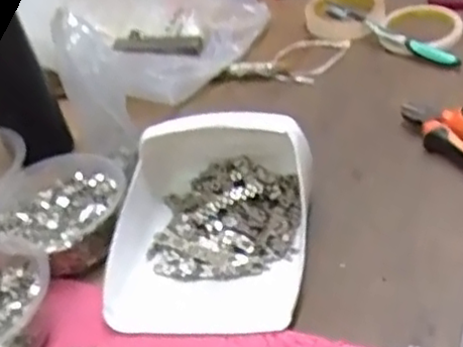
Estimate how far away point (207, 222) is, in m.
0.507
